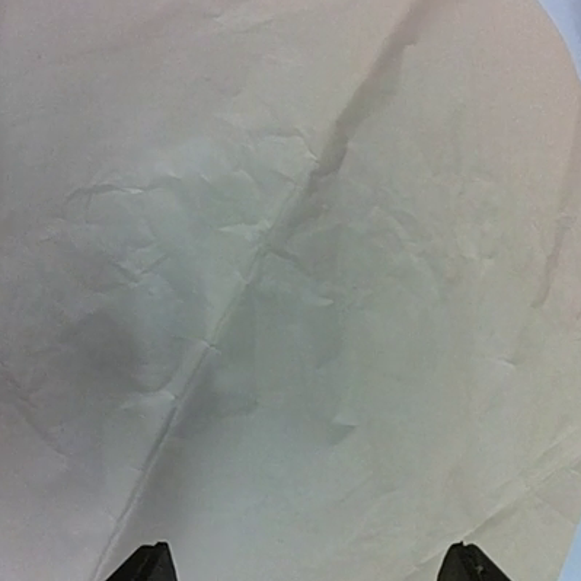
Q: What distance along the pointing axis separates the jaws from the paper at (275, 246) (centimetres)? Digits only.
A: 11.5
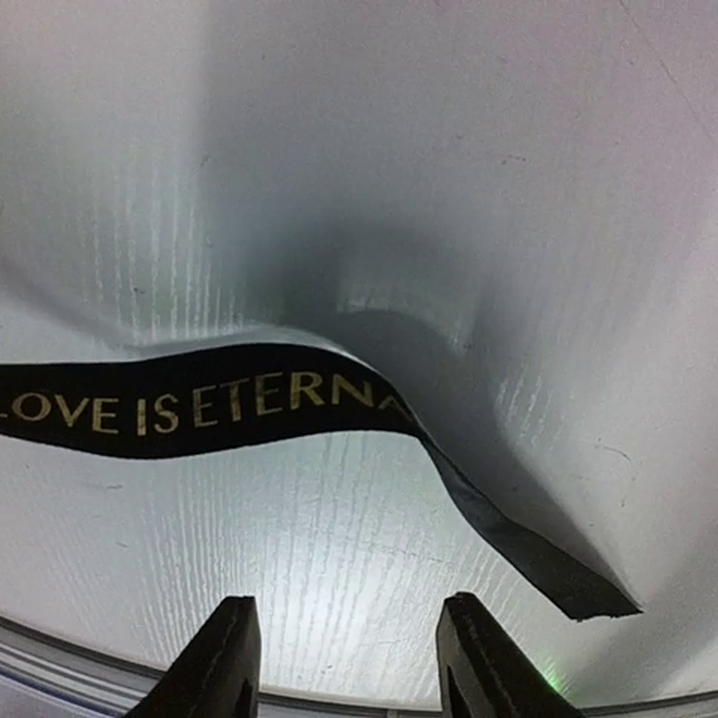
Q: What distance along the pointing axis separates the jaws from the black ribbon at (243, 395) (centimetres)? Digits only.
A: 3.7
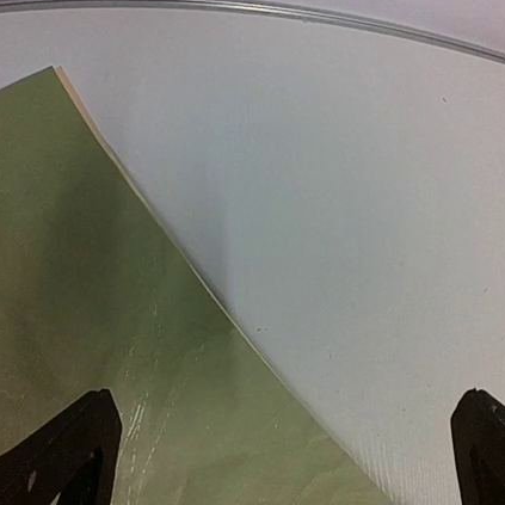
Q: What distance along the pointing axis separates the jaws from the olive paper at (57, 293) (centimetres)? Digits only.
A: 14.8
